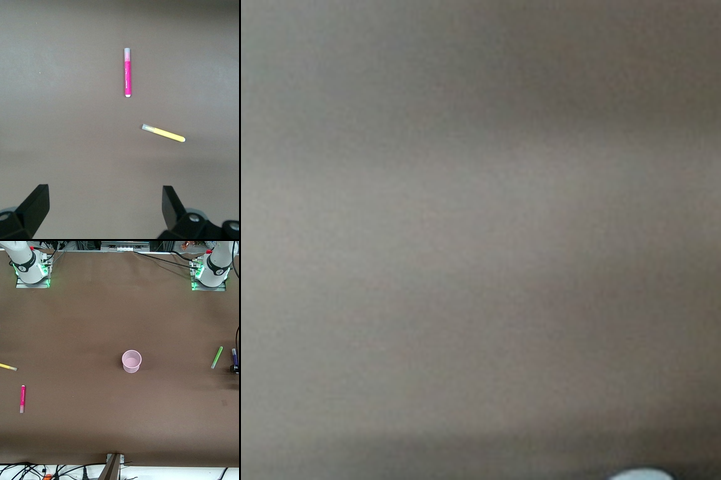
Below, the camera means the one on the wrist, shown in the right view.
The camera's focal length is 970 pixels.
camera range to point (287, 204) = 170 millimetres
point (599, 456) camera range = 174 millimetres
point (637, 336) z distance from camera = 165 millimetres
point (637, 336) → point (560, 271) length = 17 millimetres
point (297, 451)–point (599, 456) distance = 54 millimetres
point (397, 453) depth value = 182 millimetres
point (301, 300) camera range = 176 millimetres
